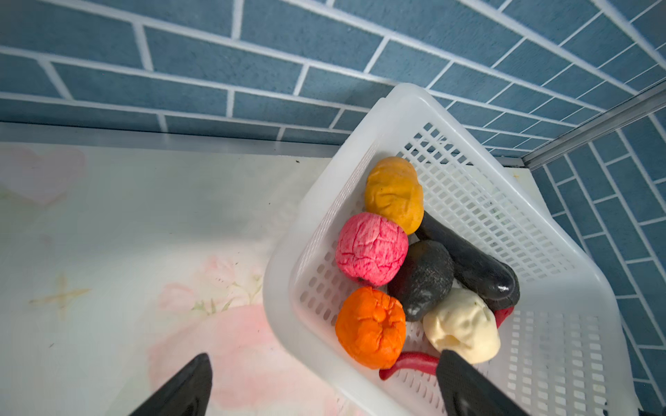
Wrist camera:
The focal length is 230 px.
In terms of distance to the camera, which is greater: the point at (127, 220) or the point at (545, 401)? -> Of the point at (127, 220) and the point at (545, 401), the more remote from the camera is the point at (545, 401).
In terms of distance to the camera, which is greater: the point at (388, 115) or the point at (536, 214)? -> Of the point at (388, 115) and the point at (536, 214), the more remote from the camera is the point at (536, 214).
In terms of distance to the camera, which is greater: the point at (293, 164) or the point at (348, 67)? -> Of the point at (293, 164) and the point at (348, 67), the more remote from the camera is the point at (293, 164).
What's the depth to the point at (475, 45)? [cm] -> The distance from the camera to the point at (475, 45) is 23.2 centimetres.
How far off is the point at (545, 401) from the point at (388, 115)? [cm] -> The Euclidean distance from the point at (388, 115) to the point at (545, 401) measures 36.0 centimetres.
